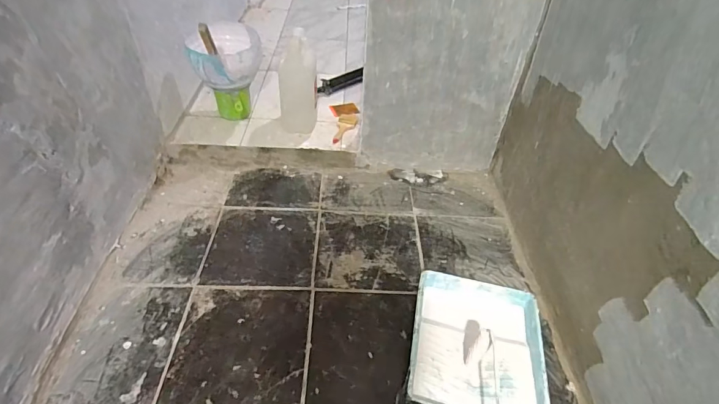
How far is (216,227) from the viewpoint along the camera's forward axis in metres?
1.21

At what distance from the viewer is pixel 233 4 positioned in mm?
2189

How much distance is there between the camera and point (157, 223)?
119.6cm

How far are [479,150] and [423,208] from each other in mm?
307

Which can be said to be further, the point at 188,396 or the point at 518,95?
the point at 518,95

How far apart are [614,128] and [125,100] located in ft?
4.03

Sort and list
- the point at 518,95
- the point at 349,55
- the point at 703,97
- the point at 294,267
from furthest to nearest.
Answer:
the point at 349,55
the point at 518,95
the point at 294,267
the point at 703,97

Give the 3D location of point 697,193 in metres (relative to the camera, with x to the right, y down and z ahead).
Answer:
(0.512, -0.013, 0.608)

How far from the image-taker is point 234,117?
142.0cm

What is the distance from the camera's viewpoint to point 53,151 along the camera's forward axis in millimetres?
864

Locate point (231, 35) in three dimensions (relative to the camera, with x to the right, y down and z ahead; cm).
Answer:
(-46.1, -60.0, 144.2)

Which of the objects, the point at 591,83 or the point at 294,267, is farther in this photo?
the point at 294,267

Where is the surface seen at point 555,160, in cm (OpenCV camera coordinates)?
(50.1, -10.8, 102.9)

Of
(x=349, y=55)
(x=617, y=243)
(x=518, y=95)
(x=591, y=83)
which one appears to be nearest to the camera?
(x=617, y=243)

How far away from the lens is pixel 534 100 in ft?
3.73

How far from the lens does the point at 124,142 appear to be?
3.740ft

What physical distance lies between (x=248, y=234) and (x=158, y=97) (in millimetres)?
578

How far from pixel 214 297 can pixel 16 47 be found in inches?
26.04

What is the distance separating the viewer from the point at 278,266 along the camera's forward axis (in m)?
1.10

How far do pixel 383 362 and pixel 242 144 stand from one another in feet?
2.91

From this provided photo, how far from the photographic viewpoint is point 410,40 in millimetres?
1156

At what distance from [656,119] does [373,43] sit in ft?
2.41

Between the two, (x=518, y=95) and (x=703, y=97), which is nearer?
(x=703, y=97)
